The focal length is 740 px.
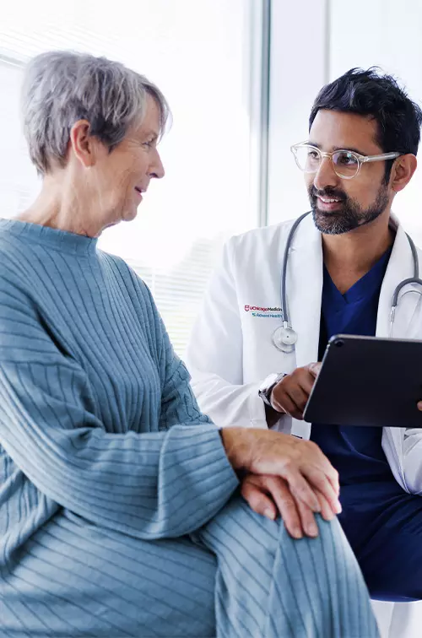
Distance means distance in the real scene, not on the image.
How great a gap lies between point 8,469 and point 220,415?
2.24 feet

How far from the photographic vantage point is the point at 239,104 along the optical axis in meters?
2.92

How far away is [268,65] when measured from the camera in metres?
3.04

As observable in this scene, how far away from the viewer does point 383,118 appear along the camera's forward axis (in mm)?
1912

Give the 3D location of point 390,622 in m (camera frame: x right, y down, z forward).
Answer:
(0.44, 0.75, 1.82)

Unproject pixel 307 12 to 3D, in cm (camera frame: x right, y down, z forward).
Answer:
(38, -119, 286)

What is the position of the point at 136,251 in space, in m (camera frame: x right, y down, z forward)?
(-0.25, -0.22, 2.43)

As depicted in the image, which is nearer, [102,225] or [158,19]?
[102,225]

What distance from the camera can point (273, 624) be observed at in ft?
2.94

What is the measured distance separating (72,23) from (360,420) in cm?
157

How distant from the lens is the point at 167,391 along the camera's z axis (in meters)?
1.37

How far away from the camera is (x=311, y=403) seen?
4.17 feet

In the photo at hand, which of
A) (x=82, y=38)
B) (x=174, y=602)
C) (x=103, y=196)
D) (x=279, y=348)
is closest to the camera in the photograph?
(x=174, y=602)

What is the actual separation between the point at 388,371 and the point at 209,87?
1.81 metres

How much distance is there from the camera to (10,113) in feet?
6.64

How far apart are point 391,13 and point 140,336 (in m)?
1.88

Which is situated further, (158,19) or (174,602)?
(158,19)

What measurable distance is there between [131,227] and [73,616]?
160cm

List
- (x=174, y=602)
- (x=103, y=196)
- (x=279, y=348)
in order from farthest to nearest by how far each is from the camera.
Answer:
(x=279, y=348) > (x=103, y=196) > (x=174, y=602)

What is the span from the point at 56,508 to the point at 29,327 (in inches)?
10.0

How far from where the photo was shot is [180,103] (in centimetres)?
263

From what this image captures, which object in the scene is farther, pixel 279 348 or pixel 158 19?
pixel 158 19

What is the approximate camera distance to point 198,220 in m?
2.70
